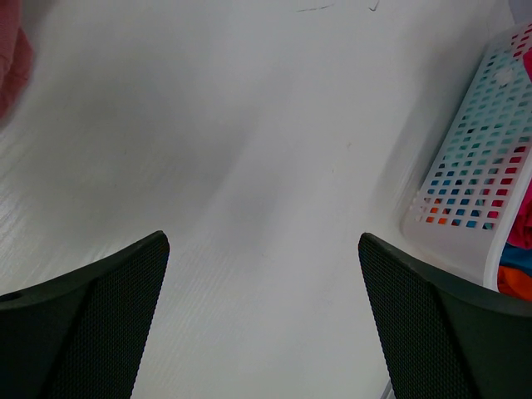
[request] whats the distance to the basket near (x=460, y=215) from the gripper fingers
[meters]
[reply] ~0.217 m
